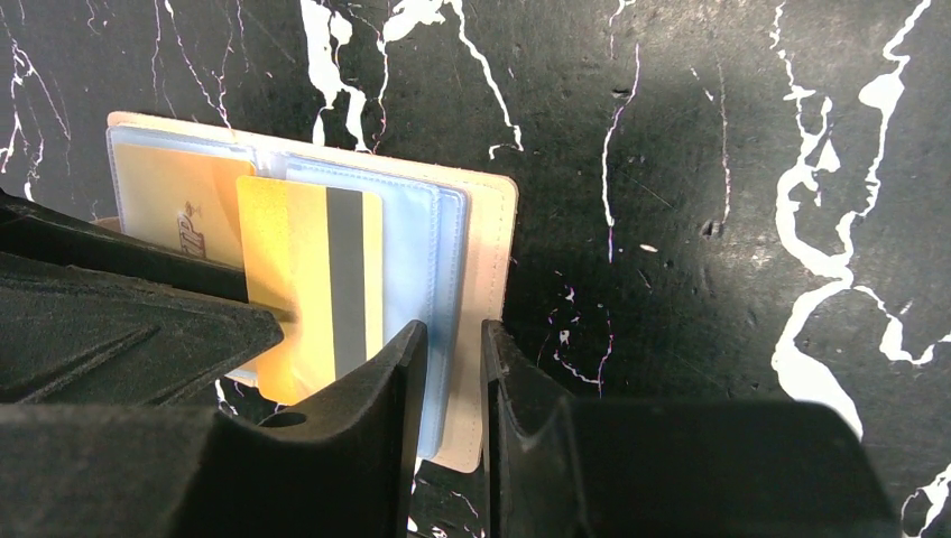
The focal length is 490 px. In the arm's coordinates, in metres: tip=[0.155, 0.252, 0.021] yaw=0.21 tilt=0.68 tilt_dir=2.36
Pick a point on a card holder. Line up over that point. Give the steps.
Card holder: at (424, 207)
Spot straight below the gripper: (456, 326)
Offset right in the picture ≈ -0.009 m
Offset up in the picture ≈ 0.038 m
Picture right, in the arm's axes = (cos(yaw), sin(yaw)) = (cos(0.21), sin(0.21)) = (0.978, 0.208)
Picture up, in the arm's axes = (-sin(yaw), cos(yaw)) = (-0.208, 0.978)
Move = offset right × picture right + offset up × picture up = -0.009 × (0.978, 0.208) + 0.038 × (-0.208, 0.978) = (-0.017, 0.035) m
New position = tip + move = (0.155, 0.252) + (-0.017, 0.035) = (0.138, 0.287) m
Length of the move = √((-0.017)² + 0.035²) = 0.039 m
Lined up already (within 0.02 m)? 0.039 ≥ 0.02, so no
